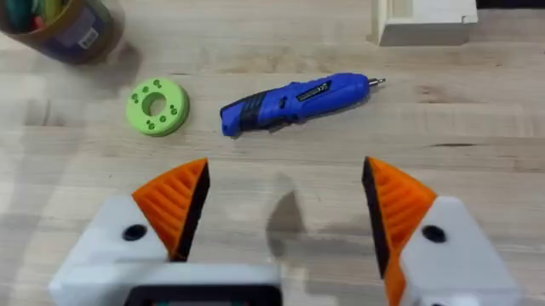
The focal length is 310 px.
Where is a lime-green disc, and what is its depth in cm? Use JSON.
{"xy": [156, 89], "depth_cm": 45.8}
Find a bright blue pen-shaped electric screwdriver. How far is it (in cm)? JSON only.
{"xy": [283, 105], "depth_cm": 40.7}
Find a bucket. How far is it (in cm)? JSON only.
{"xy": [74, 38], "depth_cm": 45.5}
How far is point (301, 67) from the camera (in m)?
0.459
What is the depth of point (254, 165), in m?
0.432
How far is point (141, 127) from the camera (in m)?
0.446
